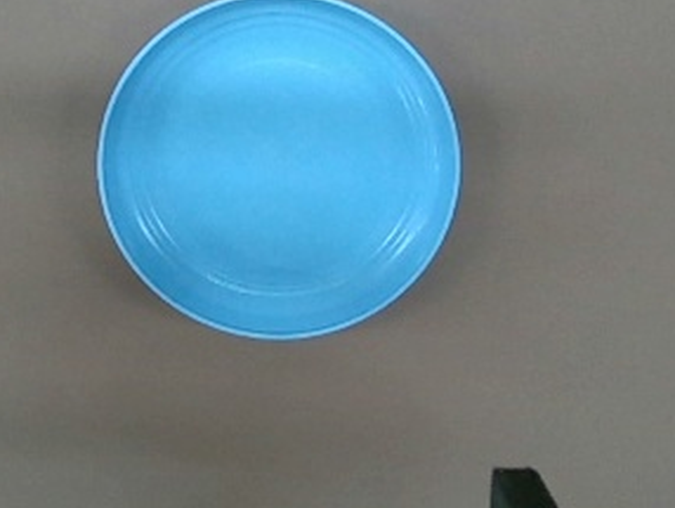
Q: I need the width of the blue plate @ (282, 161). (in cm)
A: roughly 19.6 cm
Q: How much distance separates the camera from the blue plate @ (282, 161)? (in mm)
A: roughly 516 mm
